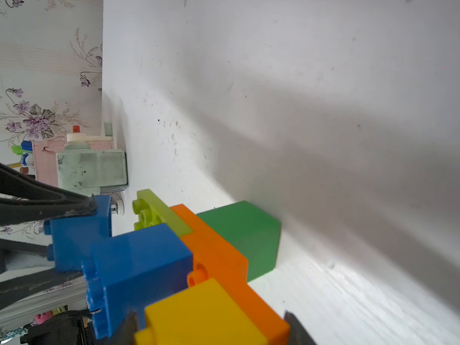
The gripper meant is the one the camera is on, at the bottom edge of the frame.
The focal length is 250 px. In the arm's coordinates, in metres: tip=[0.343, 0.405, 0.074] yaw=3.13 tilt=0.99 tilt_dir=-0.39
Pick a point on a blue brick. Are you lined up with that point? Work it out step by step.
Blue brick: at (138, 267)
Where the gripper would land if it went straight down: (313, 275)
Gap right in the image ≈ -0.020 m
Gap up in the image ≈ 0.019 m
Image right, in the arm's axes = (cos(yaw), sin(yaw)) = (cos(3.13), sin(3.13)) = (-1.000, 0.012)
Image up, in the arm's axes = (-sin(yaw), cos(yaw)) = (-0.012, -1.000)
Move = gap right × image right + gap up × image up = -0.020 × (-1.000, 0.012) + 0.019 × (-0.012, -1.000) = (0.020, -0.019) m
New position = tip + move = (0.343, 0.405) + (0.020, -0.019) = (0.363, 0.386) m
Distance to move = √(0.020² + (-0.019)²) = 0.028 m
Lined up (within 0.02 m)? 0.028 ≥ 0.02, so no
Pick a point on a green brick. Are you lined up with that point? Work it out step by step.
Green brick: at (251, 234)
Where the gripper would land if it went straight down: (313, 275)
Gap right in the image ≈ -0.023 m
Gap up in the image ≈ 0.018 m
Image right, in the arm's axes = (cos(yaw), sin(yaw)) = (cos(3.13), sin(3.13)) = (-1.000, 0.012)
Image up, in the arm's axes = (-sin(yaw), cos(yaw)) = (-0.012, -1.000)
Move = gap right × image right + gap up × image up = -0.023 × (-1.000, 0.012) + 0.018 × (-0.012, -1.000) = (0.023, -0.018) m
New position = tip + move = (0.343, 0.405) + (0.023, -0.018) = (0.366, 0.387) m
Distance to move = √(0.023² + (-0.018)²) = 0.029 m
Lined up (within 0.02 m)? 0.029 ≥ 0.02, so no
